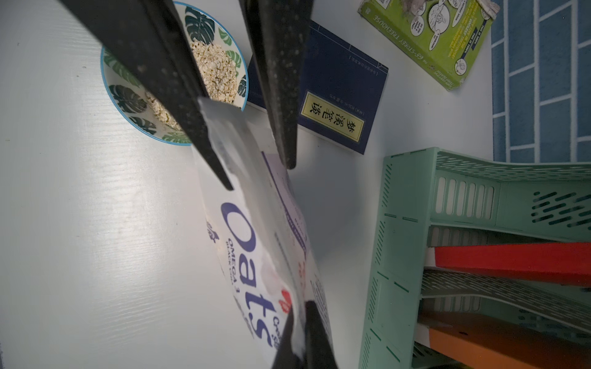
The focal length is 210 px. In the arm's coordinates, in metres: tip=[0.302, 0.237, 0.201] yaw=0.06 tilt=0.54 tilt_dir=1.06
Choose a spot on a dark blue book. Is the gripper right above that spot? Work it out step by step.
Dark blue book: at (343, 77)
Going straight down, the gripper lands at: (255, 228)
Error right in the picture ≈ 0.124 m
Error up in the picture ≈ 0.201 m
Picture right, in the arm's axes = (cos(yaw), sin(yaw)) = (cos(0.06), sin(0.06)) = (0.998, 0.060)
Picture up, in the arm's axes = (-sin(yaw), cos(yaw)) = (-0.060, 0.998)
Move = error right · picture right + error up · picture up = 0.124 · (0.998, 0.060) + 0.201 · (-0.060, 0.998) = (0.112, 0.208) m
Target = tip + move = (0.302, 0.237) + (0.112, 0.208) = (0.414, 0.445) m
Distance to move = √(0.112² + 0.208²) = 0.236 m
Lined up (within 0.02 m)? 0.236 ≥ 0.02, so no
